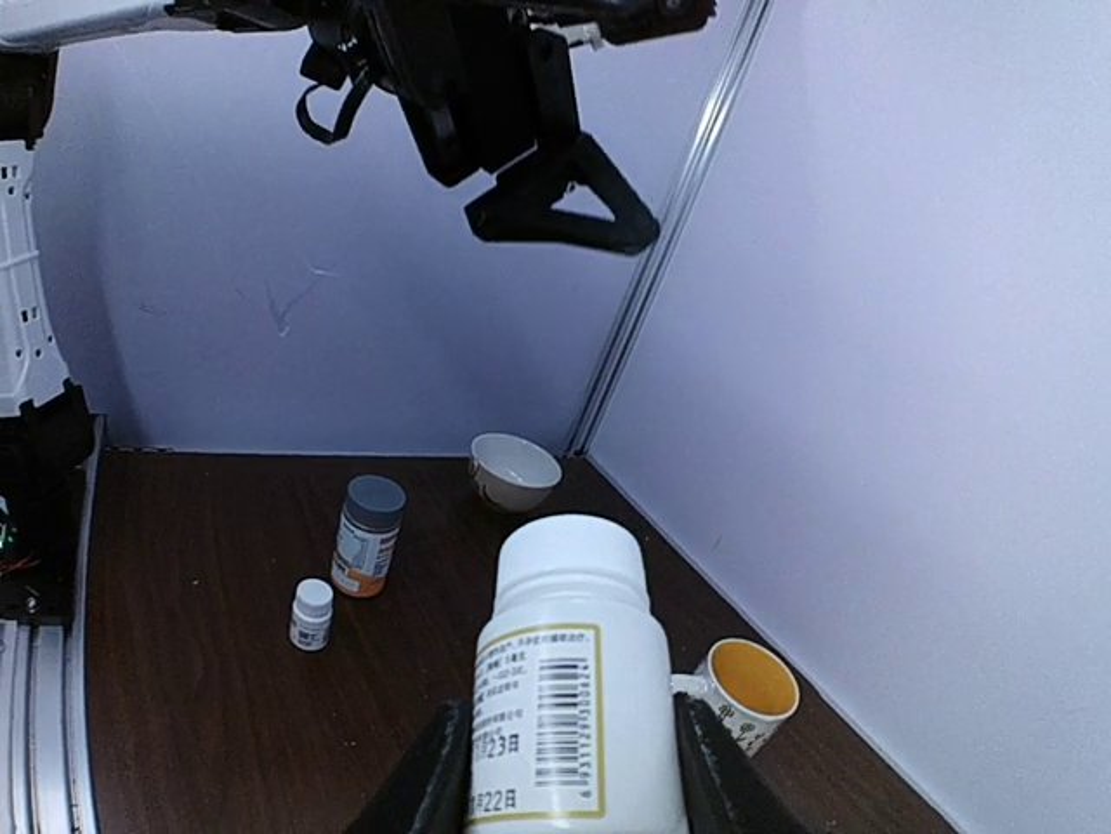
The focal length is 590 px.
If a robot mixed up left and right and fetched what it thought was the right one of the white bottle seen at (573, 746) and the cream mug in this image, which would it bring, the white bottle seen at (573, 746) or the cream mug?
the white bottle
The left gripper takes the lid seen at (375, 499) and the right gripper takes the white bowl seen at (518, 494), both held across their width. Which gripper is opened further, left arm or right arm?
right arm
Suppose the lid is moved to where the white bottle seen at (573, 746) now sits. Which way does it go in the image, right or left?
right
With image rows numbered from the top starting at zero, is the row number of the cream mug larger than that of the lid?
yes
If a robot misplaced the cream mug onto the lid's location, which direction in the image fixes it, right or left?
right
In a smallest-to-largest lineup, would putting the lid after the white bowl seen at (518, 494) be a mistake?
yes
